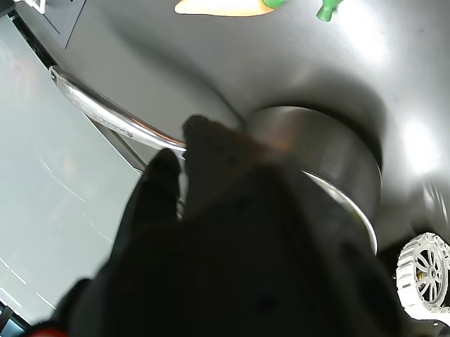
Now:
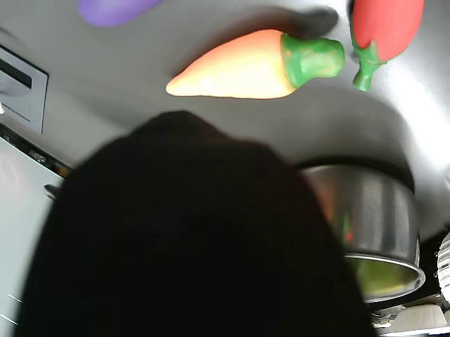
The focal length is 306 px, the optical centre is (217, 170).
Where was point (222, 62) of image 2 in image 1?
out of view
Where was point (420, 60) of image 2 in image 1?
[384, 15]
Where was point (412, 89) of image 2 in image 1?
[378, 42]
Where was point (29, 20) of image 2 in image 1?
out of view
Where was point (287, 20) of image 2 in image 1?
out of view
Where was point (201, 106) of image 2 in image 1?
[199, 33]
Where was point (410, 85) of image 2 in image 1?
[376, 37]
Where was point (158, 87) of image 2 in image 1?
[171, 12]
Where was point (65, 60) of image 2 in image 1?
out of view
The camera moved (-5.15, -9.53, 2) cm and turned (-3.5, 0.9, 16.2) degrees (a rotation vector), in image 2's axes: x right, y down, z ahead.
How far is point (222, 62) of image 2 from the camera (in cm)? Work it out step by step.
In image 1: out of view, so can't triangulate
Depth by eye ≈ 18.6 cm
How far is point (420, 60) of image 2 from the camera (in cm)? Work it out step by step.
In image 1: (384, 15)
Lens distortion: too large to triangulate
Depth by eye ≈ 16.1 cm
